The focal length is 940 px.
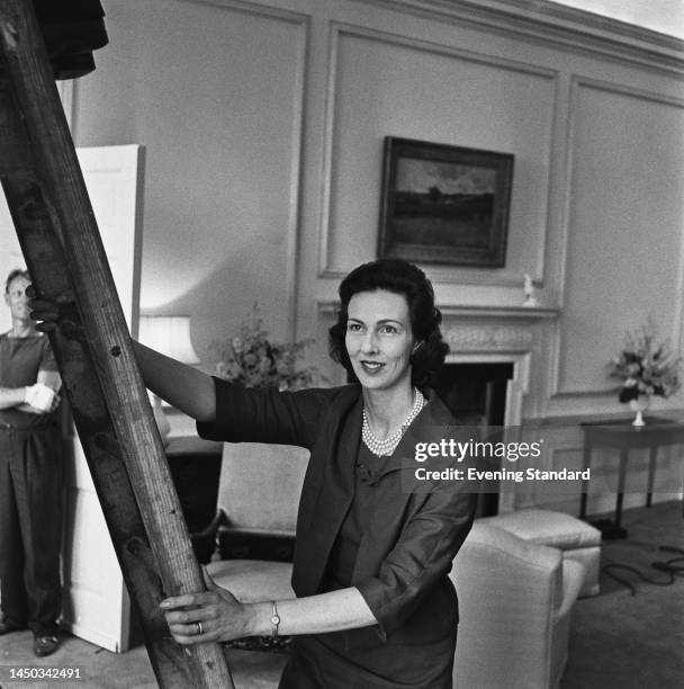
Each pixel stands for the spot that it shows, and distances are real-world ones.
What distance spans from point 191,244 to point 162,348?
78 cm

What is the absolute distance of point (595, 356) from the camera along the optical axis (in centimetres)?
746

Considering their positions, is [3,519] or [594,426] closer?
[3,519]

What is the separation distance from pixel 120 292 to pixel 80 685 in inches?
65.6

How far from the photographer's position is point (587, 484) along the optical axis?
7293 mm

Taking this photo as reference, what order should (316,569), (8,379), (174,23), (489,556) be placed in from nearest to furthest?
(316,569) → (489,556) → (8,379) → (174,23)

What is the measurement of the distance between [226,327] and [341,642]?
3866mm

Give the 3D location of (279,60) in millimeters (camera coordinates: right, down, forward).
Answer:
(-367, -1671, 5555)

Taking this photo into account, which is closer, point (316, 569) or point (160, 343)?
point (316, 569)

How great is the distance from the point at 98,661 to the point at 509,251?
407 cm

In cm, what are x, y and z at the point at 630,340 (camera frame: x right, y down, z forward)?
(234, -3, 766)

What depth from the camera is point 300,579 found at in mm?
1735

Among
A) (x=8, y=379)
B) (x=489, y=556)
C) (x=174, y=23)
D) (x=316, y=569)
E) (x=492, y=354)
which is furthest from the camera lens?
(x=492, y=354)

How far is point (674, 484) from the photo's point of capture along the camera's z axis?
26.8 feet

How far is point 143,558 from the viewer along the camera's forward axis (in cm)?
104

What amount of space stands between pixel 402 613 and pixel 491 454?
1.19 ft

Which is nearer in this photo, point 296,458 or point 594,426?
point 296,458

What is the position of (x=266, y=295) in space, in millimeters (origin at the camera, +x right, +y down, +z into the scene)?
(-453, -292, 5629)

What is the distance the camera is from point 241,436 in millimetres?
1806

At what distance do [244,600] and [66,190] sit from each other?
10.1ft

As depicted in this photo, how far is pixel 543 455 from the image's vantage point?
24.9 ft

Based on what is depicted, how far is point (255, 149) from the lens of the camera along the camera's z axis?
18.1 feet

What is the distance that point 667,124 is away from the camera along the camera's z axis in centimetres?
773
